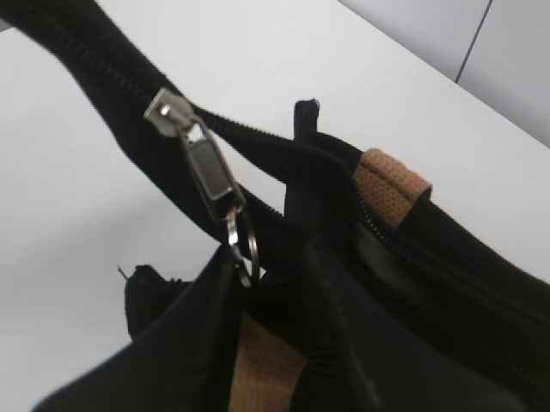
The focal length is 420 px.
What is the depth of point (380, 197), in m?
0.173
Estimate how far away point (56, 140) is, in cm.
38.8
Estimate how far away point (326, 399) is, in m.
0.090
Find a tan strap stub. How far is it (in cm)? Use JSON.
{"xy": [390, 188], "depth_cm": 17.1}
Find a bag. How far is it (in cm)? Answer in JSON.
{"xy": [381, 309], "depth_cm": 8.5}
